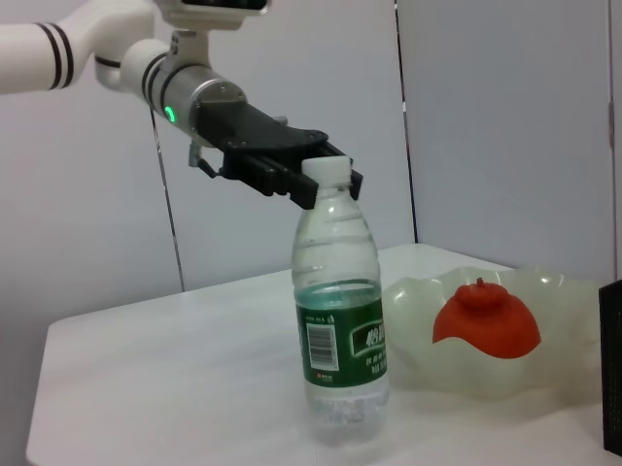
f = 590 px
Question: In top-left-origin pixel coordinates, would checking whether the y of the cap at (327,170) is below the y of the bottle at (335,267) numerically return true?
Answer: yes

Question: If a gripper can open just wide enough to grasp the bottle at (335,267), can it open wide enough to grasp the cap at (327,170)?
Answer: yes

